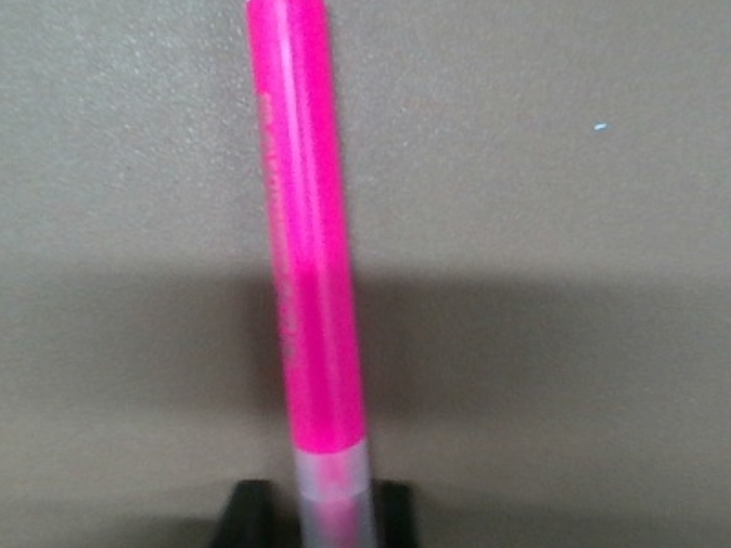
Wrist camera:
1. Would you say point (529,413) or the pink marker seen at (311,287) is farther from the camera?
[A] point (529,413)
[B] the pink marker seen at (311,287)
A
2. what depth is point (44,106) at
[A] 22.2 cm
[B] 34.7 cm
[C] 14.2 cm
C
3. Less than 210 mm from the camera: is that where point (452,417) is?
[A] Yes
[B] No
A
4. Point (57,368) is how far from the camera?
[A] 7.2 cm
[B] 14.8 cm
B
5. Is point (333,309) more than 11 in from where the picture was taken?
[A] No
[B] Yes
A
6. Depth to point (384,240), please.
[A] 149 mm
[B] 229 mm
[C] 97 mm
A
